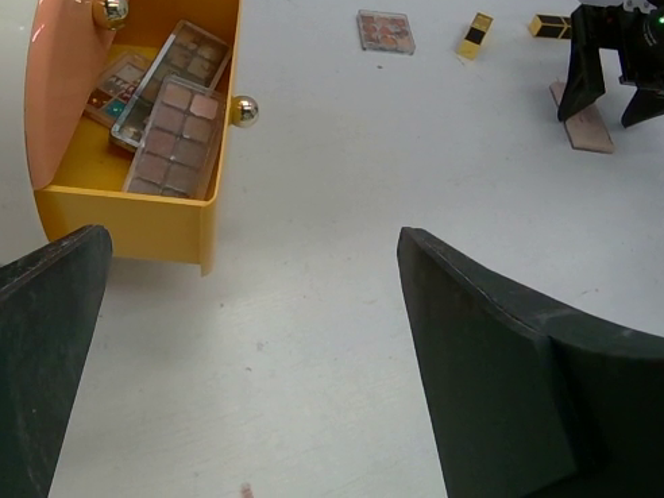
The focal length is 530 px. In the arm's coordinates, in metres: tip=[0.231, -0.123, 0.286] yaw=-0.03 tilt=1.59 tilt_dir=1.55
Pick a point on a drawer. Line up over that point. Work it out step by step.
Drawer: pixel (165, 228)
Going straight down, the gripper lands at: (206, 464)
Offset right in the image ≈ -0.038 m
Offset up in the image ≈ 0.088 m
Image right, in the arm's axes = (cos(yaw), sin(yaw)) = (cos(-0.03), sin(-0.03)) = (1.000, -0.030)
Image up, in the arm's axes = (-sin(yaw), cos(yaw)) = (0.030, 1.000)
Move = offset right * image right + offset up * image up = -0.038 * (1.000, -0.030) + 0.088 * (0.030, 1.000) = (-0.035, 0.089) m
Target = tip + move = (0.231, -0.123) + (-0.035, 0.089) = (0.196, -0.034) m
Distance to move = sqrt((-0.035)^2 + 0.089^2) = 0.096 m
Lined up to begin with (within 0.02 m)? 0.096 >= 0.02, so no
